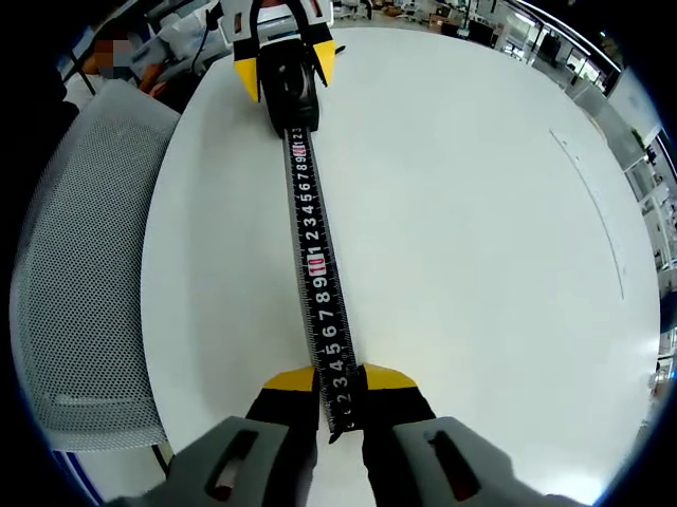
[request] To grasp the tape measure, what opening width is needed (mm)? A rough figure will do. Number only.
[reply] 24
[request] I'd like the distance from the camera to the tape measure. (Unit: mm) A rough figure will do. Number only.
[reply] 122
